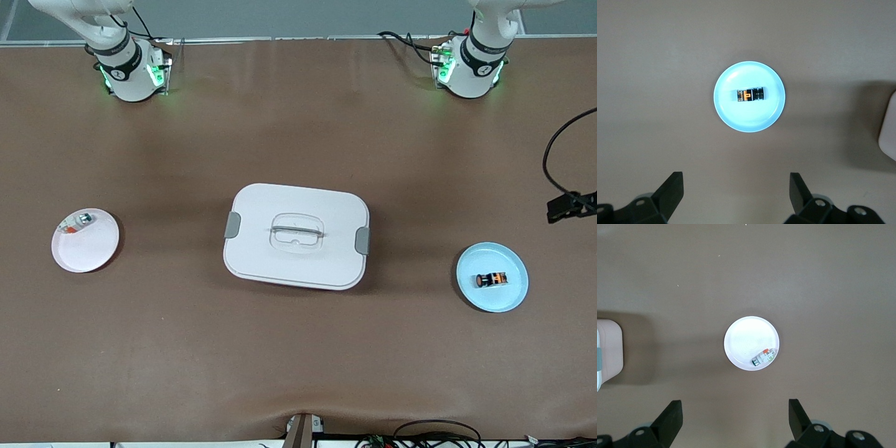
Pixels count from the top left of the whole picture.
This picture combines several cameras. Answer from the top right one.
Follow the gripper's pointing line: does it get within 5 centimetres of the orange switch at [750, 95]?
no
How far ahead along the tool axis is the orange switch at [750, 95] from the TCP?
roughly 29.3 centimetres
